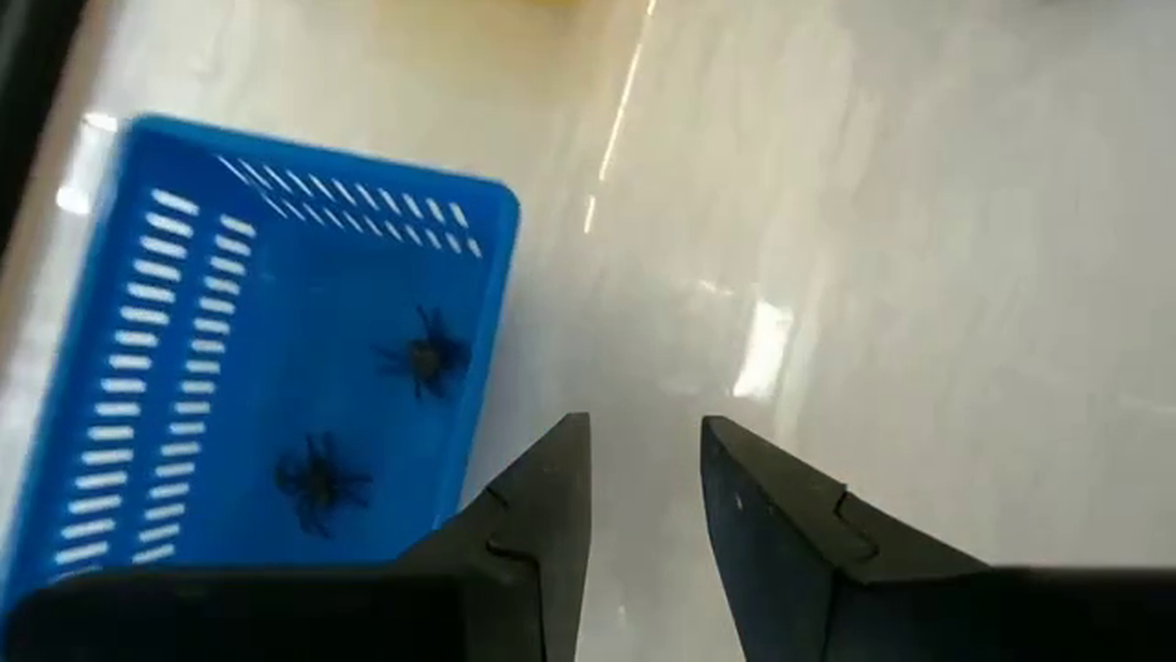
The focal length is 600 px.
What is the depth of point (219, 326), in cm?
20.5
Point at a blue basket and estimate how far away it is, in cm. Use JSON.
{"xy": [276, 247], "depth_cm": 21.4}
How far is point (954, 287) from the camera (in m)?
0.210
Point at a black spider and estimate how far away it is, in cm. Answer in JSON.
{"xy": [324, 488], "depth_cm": 21.0}
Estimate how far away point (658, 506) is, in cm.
20.9
